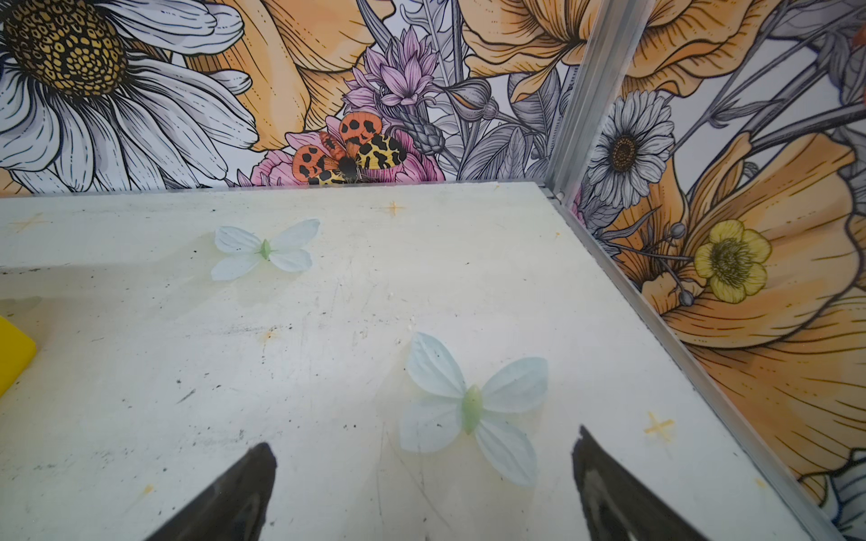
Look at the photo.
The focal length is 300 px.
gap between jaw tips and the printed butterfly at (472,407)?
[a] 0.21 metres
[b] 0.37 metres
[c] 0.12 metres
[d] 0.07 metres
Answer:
c
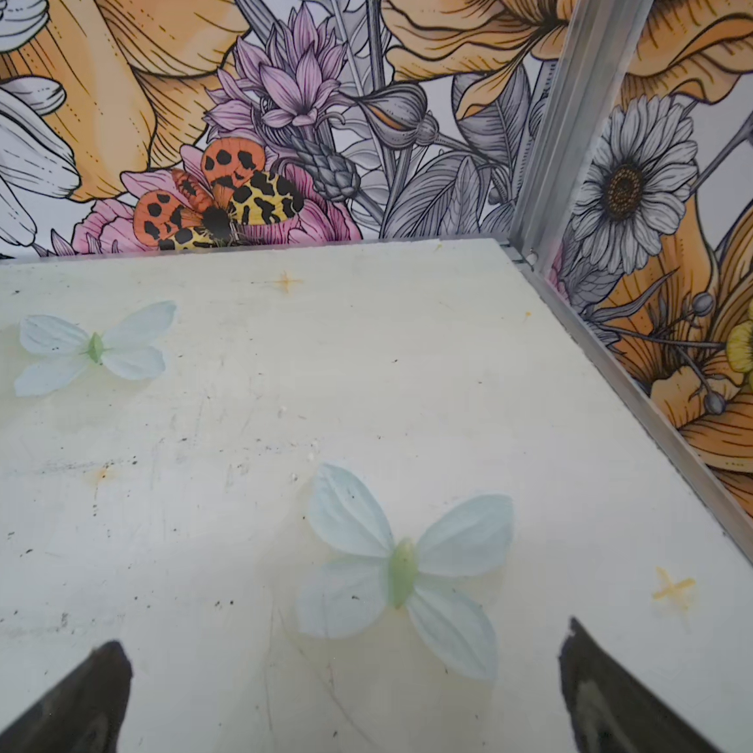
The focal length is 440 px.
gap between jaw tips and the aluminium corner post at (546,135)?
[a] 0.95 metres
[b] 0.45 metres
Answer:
b
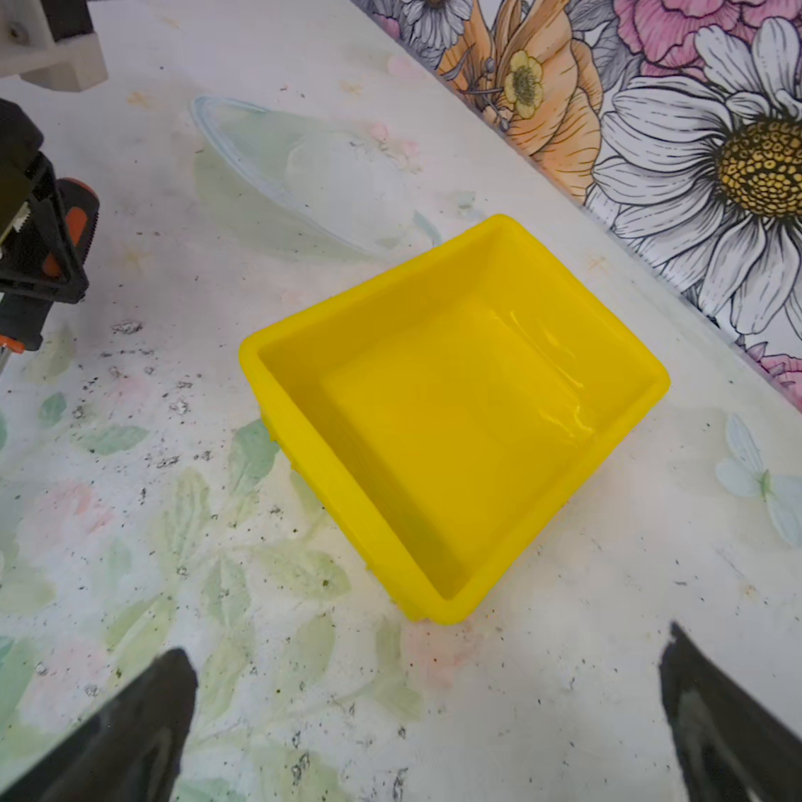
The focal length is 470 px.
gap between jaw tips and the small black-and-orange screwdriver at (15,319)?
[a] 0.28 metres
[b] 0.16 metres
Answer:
a
